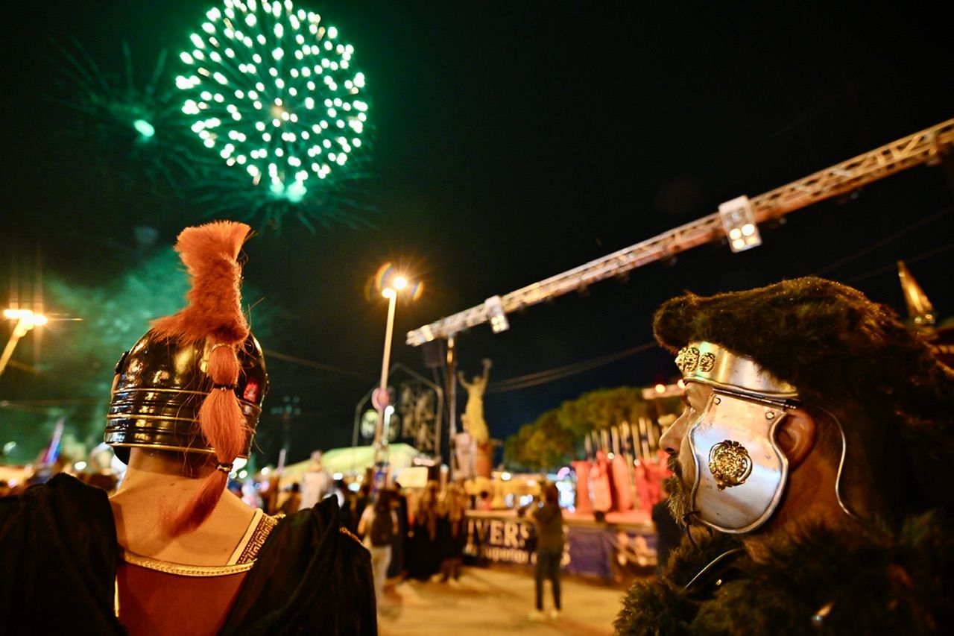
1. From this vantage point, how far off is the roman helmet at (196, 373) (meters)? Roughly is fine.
Along the camera's viewing axis, the roman helmet at (196, 373) is 0.69 m out.
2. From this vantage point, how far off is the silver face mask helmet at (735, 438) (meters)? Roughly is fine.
Along the camera's viewing axis, the silver face mask helmet at (735, 438) is 0.64 m out.
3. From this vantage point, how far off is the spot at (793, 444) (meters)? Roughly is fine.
Along the camera's viewing axis, the spot at (793, 444) is 0.62 m out.
